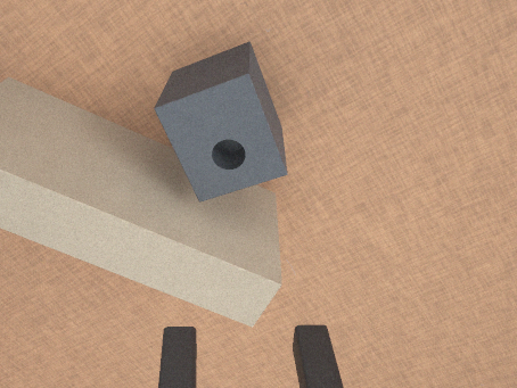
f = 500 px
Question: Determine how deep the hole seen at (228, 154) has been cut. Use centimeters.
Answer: 2

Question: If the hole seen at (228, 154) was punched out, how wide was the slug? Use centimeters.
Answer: 2

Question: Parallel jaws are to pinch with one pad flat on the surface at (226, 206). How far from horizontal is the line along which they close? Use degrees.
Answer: 0

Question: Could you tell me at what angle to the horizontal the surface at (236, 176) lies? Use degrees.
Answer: 0

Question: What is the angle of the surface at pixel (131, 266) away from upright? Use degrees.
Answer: 90

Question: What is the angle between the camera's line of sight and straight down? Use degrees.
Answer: 31

